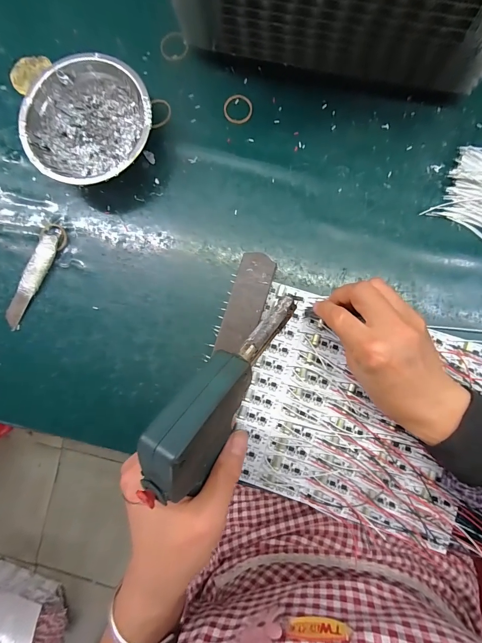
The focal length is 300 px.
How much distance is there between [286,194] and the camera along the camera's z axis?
0.313 m

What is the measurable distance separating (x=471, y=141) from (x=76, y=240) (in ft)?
1.372

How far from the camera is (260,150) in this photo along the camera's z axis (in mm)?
315

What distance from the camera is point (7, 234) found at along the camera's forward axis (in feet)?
1.072

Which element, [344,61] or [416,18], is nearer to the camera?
[416,18]

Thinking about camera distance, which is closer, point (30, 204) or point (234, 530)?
point (30, 204)

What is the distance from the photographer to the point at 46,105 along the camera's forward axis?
0.994ft

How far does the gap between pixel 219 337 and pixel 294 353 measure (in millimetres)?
77

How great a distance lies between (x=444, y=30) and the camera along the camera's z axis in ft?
0.852

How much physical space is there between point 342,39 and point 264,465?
16.27 inches

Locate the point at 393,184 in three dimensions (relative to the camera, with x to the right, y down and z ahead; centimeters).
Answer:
(15.5, -13.9, 30.9)

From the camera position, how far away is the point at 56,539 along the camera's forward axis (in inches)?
43.02

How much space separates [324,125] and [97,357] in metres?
0.340

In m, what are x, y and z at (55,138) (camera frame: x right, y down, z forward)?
(-0.192, -0.190, 0.314)

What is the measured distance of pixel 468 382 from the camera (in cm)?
28.2

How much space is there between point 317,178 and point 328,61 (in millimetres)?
117

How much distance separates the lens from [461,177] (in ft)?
0.975

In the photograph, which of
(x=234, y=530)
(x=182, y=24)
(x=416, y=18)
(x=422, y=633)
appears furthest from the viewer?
(x=234, y=530)

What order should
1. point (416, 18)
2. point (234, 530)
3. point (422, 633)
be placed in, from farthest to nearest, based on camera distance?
1. point (234, 530)
2. point (416, 18)
3. point (422, 633)

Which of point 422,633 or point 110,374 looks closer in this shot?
point 422,633

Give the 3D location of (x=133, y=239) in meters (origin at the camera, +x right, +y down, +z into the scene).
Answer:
(-0.113, -0.087, 0.321)

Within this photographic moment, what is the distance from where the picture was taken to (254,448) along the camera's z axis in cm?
30.1

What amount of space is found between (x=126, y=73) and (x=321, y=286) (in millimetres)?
279
